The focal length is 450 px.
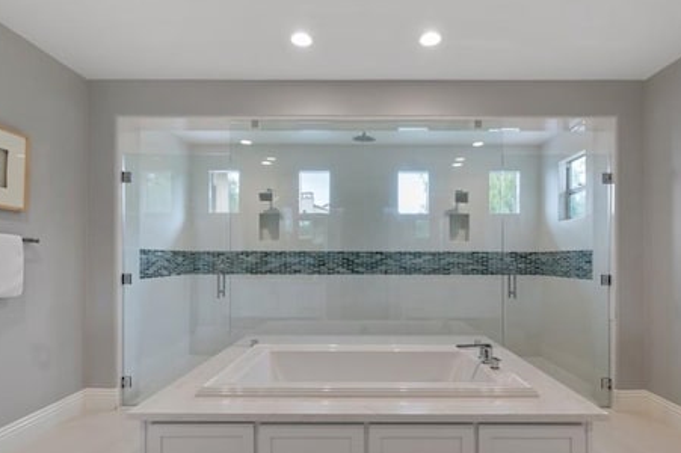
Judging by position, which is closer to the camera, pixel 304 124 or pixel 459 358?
pixel 459 358

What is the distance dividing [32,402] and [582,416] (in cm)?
317

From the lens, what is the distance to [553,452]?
1.84 m

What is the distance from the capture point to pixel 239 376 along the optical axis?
248cm

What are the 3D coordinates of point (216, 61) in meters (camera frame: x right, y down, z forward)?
(-0.83, -1.11, 3.18)

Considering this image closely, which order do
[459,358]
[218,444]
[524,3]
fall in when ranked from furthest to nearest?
[459,358] → [524,3] → [218,444]

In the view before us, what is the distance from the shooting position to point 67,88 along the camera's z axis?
3346 mm

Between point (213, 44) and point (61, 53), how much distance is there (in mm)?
1076

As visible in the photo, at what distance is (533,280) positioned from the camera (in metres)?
4.01

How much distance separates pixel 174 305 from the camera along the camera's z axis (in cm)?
419

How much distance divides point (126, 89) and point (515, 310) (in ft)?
12.0

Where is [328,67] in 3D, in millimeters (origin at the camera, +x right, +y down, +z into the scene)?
(-74, -1102, 3215)

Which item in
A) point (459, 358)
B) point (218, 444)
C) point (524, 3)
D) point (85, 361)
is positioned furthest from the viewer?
point (85, 361)

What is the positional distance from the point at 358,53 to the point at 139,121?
1812 mm

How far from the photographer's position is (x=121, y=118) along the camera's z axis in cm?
357

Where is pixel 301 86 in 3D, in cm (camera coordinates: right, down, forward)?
(-28, -104, 345)

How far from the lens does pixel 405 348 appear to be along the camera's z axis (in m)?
3.04

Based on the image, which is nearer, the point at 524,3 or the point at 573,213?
the point at 524,3

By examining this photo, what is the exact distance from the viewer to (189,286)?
172 inches

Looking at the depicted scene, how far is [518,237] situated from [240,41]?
9.36 feet

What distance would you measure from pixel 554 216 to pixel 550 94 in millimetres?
1240

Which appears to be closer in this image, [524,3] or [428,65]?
[524,3]

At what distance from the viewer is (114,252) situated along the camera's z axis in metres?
3.50
